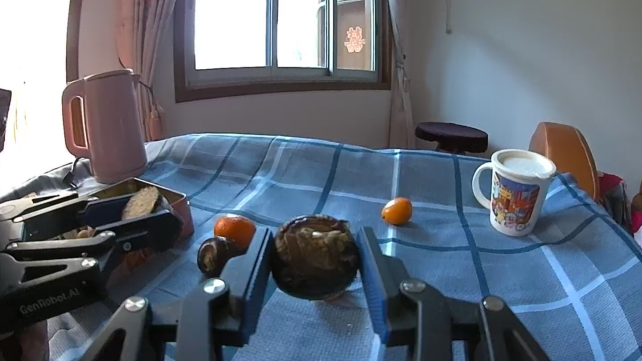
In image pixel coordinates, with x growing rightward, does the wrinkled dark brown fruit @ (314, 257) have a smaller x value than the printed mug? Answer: yes
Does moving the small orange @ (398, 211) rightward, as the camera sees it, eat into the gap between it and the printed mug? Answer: yes
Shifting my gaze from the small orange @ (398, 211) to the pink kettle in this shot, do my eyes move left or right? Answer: left
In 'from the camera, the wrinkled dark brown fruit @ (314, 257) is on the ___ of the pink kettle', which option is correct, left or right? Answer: right
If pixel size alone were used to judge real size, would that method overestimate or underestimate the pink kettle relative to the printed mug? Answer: underestimate
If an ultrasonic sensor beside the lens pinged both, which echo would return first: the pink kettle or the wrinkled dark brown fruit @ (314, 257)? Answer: the wrinkled dark brown fruit
